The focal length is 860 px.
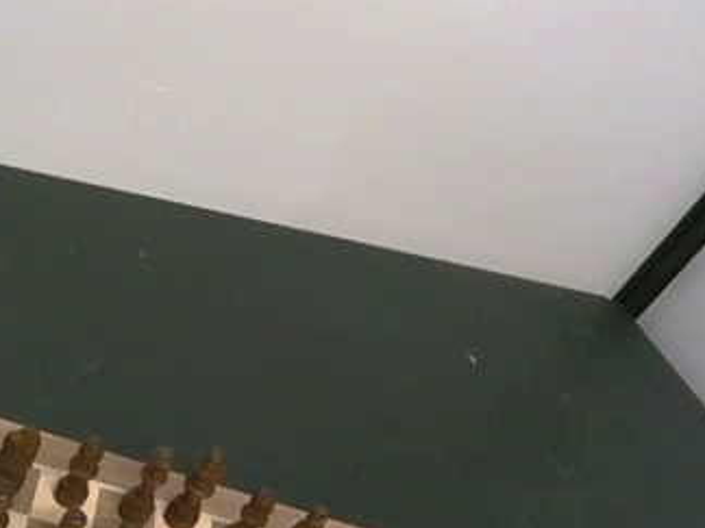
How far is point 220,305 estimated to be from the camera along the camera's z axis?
63.0 centimetres

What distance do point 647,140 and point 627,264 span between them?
178 millimetres

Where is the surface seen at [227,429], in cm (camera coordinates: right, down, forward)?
(-7.9, 10.4, 52.5)

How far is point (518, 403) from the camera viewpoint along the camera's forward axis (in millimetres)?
725

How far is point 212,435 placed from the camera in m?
0.515

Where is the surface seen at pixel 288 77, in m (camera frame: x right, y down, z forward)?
(-0.054, -0.151, 0.710)

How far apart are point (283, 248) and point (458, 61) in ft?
0.714

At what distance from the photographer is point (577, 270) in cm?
100.5

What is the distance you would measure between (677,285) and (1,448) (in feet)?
2.724

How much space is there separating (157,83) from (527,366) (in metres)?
0.402

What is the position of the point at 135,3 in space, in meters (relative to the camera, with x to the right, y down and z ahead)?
(-0.158, -0.189, 0.625)

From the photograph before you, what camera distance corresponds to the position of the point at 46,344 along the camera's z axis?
507mm

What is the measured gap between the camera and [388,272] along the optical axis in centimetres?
79.8

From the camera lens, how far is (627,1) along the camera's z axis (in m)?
0.782

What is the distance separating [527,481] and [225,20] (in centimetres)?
41.5

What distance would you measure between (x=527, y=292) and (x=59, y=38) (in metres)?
0.526

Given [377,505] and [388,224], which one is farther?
[388,224]

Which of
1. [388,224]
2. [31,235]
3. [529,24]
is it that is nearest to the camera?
[31,235]

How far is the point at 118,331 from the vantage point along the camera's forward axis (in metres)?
0.549

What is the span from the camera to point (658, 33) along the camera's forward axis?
0.819 m

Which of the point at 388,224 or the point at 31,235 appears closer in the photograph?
the point at 31,235

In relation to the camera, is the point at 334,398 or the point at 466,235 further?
the point at 466,235

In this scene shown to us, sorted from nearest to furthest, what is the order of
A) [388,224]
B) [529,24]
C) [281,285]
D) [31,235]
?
1. [31,235]
2. [281,285]
3. [529,24]
4. [388,224]
